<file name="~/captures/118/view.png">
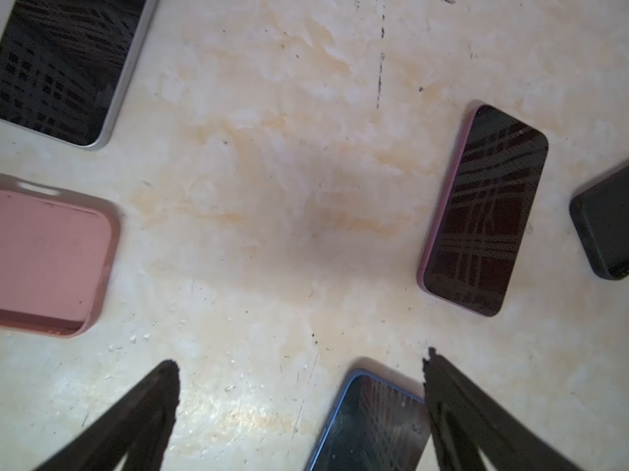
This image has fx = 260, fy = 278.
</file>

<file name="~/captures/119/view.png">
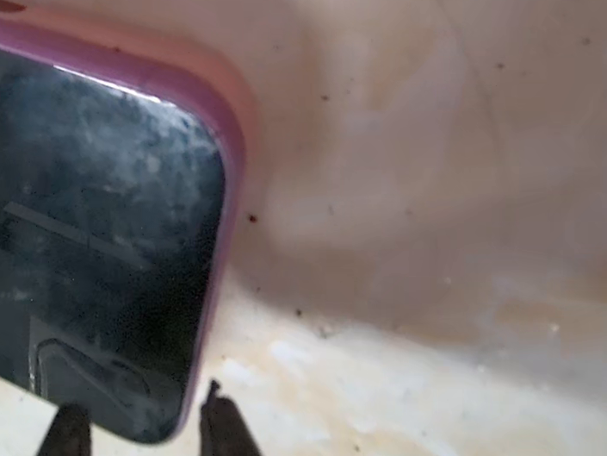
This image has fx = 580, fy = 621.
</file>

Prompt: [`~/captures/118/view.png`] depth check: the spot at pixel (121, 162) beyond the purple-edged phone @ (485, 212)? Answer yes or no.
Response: no

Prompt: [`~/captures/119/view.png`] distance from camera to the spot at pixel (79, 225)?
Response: 9.1cm

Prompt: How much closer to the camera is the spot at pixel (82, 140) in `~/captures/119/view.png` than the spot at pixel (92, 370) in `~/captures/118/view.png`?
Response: 7.8cm

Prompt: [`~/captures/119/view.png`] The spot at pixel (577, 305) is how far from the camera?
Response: 10.8cm

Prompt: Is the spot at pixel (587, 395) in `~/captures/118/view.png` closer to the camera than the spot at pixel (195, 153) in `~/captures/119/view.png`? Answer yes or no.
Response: no

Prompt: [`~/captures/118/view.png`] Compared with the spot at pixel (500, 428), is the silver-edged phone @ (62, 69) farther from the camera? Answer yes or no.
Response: yes

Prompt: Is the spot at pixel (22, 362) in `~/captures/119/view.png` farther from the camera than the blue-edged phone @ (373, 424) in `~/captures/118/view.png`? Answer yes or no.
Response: no

